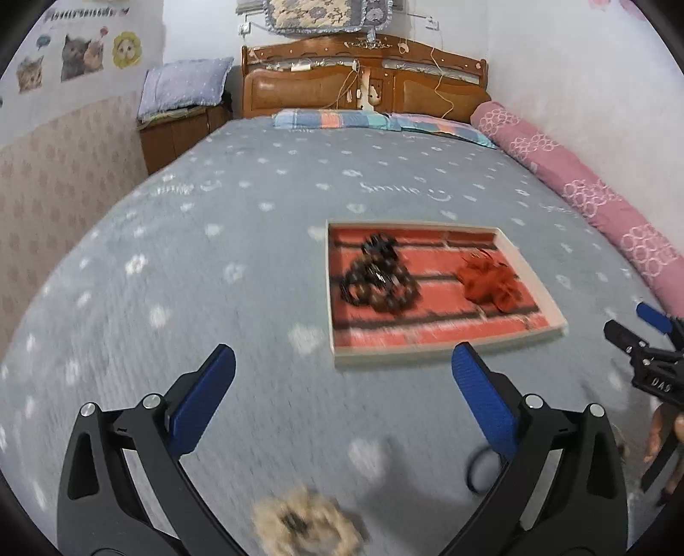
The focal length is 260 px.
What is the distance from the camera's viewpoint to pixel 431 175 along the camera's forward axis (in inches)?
29.19

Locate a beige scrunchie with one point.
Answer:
[306, 524]

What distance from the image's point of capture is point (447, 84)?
4.614 ft

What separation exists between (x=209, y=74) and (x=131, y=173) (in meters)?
0.83

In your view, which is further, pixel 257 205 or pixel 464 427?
pixel 257 205

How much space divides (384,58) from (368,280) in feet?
6.00

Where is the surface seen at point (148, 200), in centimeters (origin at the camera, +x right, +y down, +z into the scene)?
(-52.9, -19.6, 56.2)

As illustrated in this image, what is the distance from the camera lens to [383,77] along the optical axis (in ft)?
4.61

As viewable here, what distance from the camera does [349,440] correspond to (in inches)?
8.17

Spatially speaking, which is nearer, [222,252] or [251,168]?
[222,252]

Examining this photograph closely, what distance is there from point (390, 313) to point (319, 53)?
186.7 cm

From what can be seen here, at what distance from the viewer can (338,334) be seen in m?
0.30

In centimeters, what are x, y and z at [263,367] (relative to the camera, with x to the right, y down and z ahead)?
(-8.3, 10.1, 25.9)

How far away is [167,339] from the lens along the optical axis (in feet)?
0.87

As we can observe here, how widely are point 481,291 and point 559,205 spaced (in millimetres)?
766

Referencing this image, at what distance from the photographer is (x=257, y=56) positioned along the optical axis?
51.86 inches

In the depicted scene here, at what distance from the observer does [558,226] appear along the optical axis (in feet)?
1.83

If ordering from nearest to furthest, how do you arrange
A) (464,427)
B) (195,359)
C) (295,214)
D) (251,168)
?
(464,427), (195,359), (295,214), (251,168)
